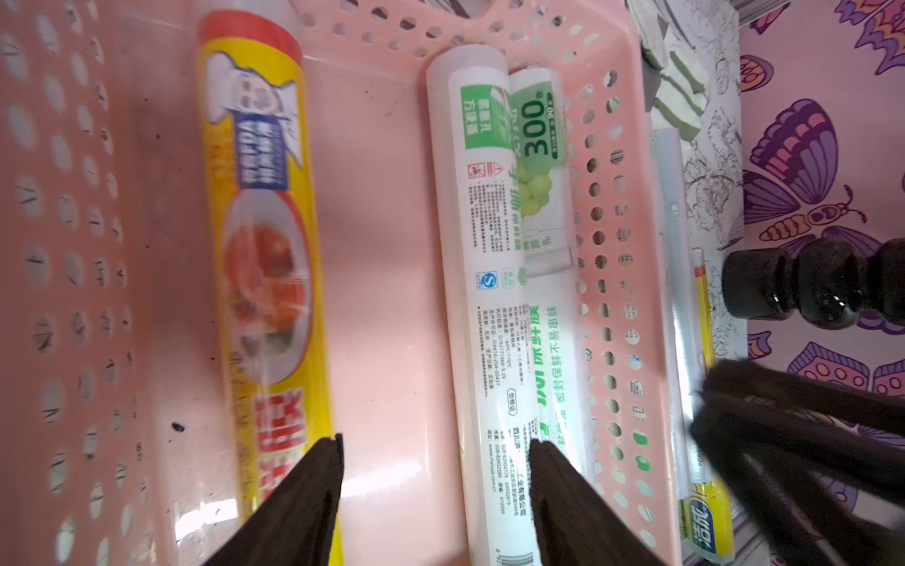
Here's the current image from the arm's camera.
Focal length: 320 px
What advance is still needed to bring the fingertips level with the white roll seen at (485,276), in metres? -> 0.087 metres.
What left/right and up/down correction puts the white roll seen at (485,276) dead ahead of the jaws, in metres? -> Right 0.025 metres; up 0.013 metres.
How much must you move, and which ways, to put your fingers on the pink basket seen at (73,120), in metres? -> Left 0.113 metres; up 0.085 metres; forward 0.045 metres.
